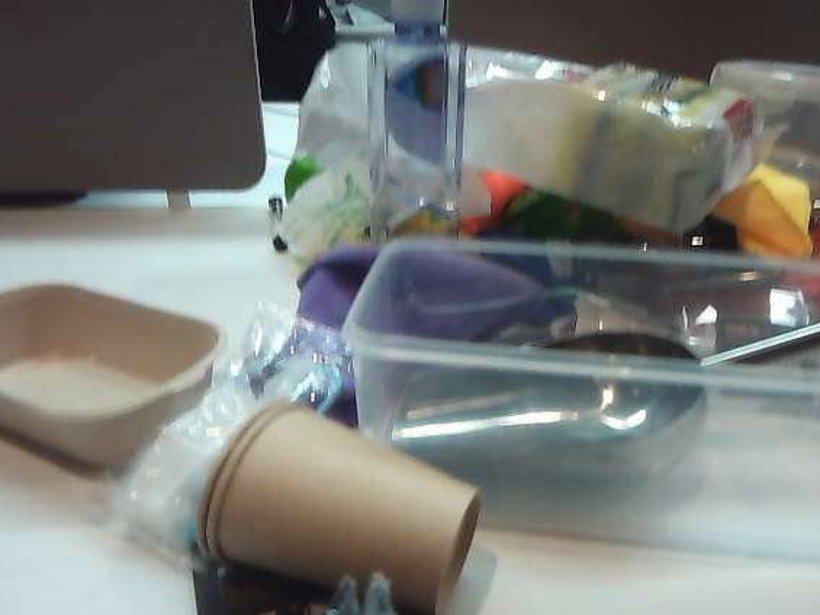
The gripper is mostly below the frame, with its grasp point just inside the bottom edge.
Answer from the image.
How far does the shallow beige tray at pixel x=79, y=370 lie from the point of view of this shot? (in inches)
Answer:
about 17.3 inches
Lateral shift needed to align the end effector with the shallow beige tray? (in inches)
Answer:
left by 8.9 inches
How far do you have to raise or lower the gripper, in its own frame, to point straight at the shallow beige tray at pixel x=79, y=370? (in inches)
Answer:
down by 5.7 inches
